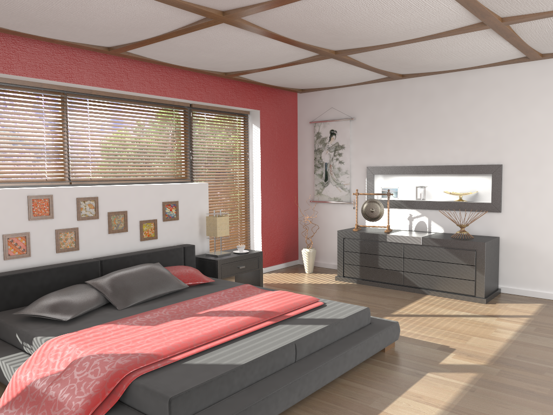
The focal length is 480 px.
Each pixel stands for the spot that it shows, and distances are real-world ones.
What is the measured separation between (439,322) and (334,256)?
245cm

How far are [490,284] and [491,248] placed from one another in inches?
14.5

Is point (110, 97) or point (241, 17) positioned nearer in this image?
point (241, 17)

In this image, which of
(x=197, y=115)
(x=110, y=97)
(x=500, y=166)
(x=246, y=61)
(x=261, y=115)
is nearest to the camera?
(x=246, y=61)

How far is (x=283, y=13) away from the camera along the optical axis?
3184 mm

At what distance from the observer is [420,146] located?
562 centimetres

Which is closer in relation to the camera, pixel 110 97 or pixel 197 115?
pixel 110 97

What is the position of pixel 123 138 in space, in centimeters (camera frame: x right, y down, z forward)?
(-156, -71, 487)

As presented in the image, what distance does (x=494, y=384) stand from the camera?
293 centimetres

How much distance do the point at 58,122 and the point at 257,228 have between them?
2.81 meters

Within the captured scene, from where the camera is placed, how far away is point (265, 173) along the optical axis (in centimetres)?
623

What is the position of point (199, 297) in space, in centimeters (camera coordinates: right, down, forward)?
(-60, 69, 370)

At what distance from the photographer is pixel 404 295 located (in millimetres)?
5045

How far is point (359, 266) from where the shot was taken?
5.59 m

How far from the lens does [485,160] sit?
17.0 ft

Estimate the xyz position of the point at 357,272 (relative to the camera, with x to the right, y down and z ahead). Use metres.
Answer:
(0.95, 0.76, 5.61)

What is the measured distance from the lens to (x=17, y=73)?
3.83 m

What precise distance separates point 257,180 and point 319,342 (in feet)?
11.2

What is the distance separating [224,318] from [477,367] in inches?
67.5

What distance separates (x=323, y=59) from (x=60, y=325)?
3.15 metres

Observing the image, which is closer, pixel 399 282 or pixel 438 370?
pixel 438 370

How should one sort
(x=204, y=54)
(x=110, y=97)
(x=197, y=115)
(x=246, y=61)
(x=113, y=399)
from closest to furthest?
(x=113, y=399) < (x=204, y=54) < (x=246, y=61) < (x=110, y=97) < (x=197, y=115)

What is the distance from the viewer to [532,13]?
3290mm
